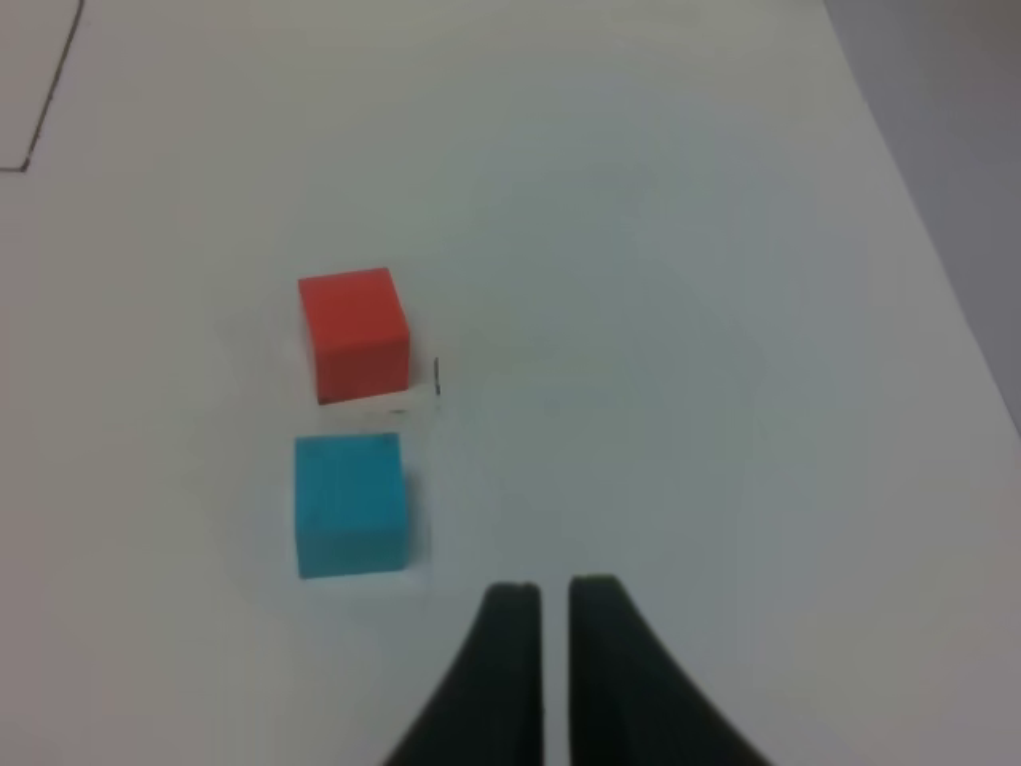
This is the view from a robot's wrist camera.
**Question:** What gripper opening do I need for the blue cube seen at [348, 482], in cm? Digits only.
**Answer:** 3.9

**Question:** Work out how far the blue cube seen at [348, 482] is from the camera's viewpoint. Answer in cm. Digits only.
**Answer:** 36.3

